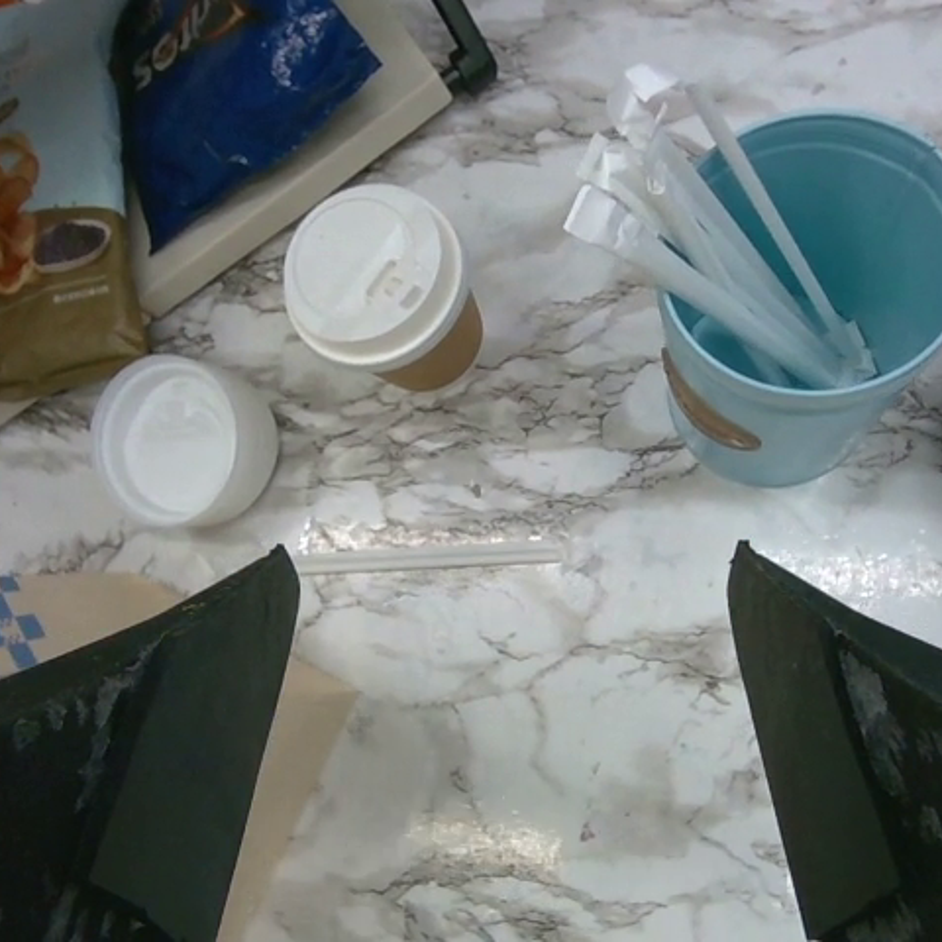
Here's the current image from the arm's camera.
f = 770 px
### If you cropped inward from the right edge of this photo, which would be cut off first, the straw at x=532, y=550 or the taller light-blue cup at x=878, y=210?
the taller light-blue cup

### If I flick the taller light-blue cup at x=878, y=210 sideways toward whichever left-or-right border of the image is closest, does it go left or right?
right

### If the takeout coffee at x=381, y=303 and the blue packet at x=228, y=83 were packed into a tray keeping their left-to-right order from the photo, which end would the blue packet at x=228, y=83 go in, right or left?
left

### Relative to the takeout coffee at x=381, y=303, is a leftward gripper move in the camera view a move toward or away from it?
toward

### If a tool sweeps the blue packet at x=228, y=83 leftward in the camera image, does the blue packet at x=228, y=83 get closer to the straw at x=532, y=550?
no

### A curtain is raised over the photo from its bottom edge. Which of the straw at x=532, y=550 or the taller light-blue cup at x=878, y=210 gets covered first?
the straw

